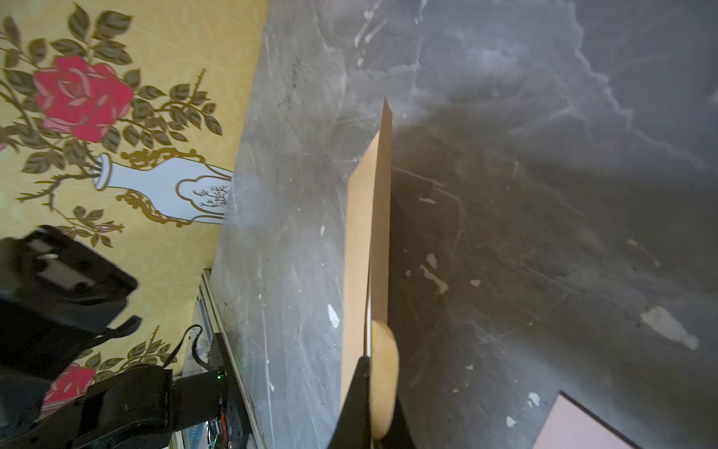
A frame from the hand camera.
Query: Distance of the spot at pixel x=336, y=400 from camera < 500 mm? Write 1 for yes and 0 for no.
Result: 1
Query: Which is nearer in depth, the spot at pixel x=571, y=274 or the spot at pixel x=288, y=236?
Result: spot at pixel x=571, y=274
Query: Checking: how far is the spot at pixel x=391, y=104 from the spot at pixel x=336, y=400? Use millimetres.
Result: 239
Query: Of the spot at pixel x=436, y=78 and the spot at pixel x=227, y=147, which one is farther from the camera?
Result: spot at pixel x=227, y=147
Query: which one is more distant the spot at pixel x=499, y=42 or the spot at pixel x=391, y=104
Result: spot at pixel x=391, y=104
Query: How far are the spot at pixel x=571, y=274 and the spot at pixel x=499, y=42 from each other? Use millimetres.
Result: 129
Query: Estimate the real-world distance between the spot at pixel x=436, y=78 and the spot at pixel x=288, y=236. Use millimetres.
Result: 229
